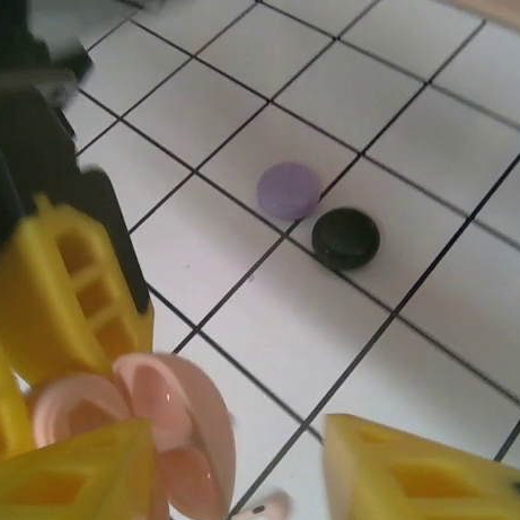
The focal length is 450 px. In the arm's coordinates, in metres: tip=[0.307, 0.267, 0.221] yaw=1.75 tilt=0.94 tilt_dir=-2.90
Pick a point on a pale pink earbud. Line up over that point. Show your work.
Pale pink earbud: at (274, 508)
Going straight down, the gripper lands at: (242, 447)
Offset right in the picture ≈ 0.005 m
Offset up in the picture ≈ -0.015 m
Picture right, in the arm's axes = (cos(yaw), sin(yaw)) = (cos(1.75), sin(1.75)) = (-0.178, 0.984)
Picture up, in the arm's axes = (-sin(yaw), cos(yaw)) = (-0.984, -0.178)
Move = offset right * picture right + offset up * picture up = 0.005 * (-0.178, 0.984) + (-0.015) * (-0.984, -0.178) = (0.014, 0.008) m
Goal = tip + move = (0.307, 0.267) + (0.014, 0.008) = (0.321, 0.275) m
Distance to move = sqrt(0.014^2 + 0.008^2) = 0.016 m
Lined up already (within 0.02 m)? 0.016 < 0.02, so yes
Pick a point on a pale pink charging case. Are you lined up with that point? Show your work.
Pale pink charging case: at (161, 388)
Going straight down, the gripper lands at: (242, 447)
Offset right in the picture ≈ -0.016 m
Offset up in the picture ≈ 0.010 m
Picture right, in the arm's axes = (cos(yaw), sin(yaw)) = (cos(1.75), sin(1.75)) = (-0.178, 0.984)
Picture up, in the arm's axes = (-sin(yaw), cos(yaw)) = (-0.984, -0.178)
Move = offset right * picture right + offset up * picture up = -0.016 * (-0.178, 0.984) + 0.010 * (-0.984, -0.178) = (-0.007, -0.018) m
Goal = tip + move = (0.307, 0.267) + (-0.007, -0.018) = (0.300, 0.249) m
Distance to move = sqrt((-0.007)^2 + (-0.018)^2) = 0.019 m
Lined up (within 0.02 m)? 0.019 < 0.02, so yes
